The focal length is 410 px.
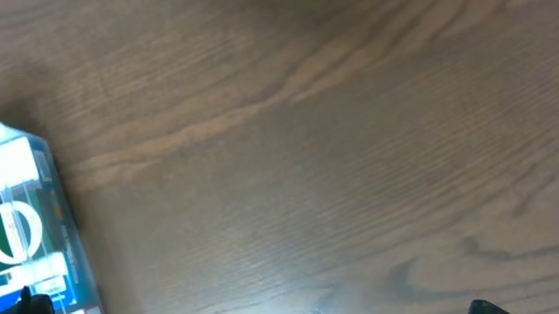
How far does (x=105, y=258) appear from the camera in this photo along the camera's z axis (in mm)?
406

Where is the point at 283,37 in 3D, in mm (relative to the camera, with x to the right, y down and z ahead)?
(3, -119, 418)

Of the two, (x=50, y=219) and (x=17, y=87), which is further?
(x=17, y=87)

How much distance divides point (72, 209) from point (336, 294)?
281mm

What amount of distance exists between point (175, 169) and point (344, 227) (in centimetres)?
17.6

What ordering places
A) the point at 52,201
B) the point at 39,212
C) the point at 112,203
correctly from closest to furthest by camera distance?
the point at 39,212 < the point at 52,201 < the point at 112,203

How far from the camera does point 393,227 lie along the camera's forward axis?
0.387 metres

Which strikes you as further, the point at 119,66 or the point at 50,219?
the point at 119,66

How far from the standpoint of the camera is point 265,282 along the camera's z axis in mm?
390

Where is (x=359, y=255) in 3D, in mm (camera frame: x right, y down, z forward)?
(75, 93, 386)

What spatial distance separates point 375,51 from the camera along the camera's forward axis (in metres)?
0.409

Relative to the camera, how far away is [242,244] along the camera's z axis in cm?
39.6

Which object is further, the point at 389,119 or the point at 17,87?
the point at 17,87

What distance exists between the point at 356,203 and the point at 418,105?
10.9cm

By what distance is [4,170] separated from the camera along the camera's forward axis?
1.211 ft

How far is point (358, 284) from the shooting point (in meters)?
0.383

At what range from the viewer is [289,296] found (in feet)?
1.268

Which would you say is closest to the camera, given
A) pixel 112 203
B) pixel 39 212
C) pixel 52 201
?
pixel 39 212

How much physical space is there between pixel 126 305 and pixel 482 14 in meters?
0.447

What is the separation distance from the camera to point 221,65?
42.0 cm

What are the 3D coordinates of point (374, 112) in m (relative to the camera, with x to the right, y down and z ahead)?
(0.090, -0.042, 0.402)

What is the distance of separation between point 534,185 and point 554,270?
0.077 m

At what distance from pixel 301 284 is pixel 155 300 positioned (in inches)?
5.75
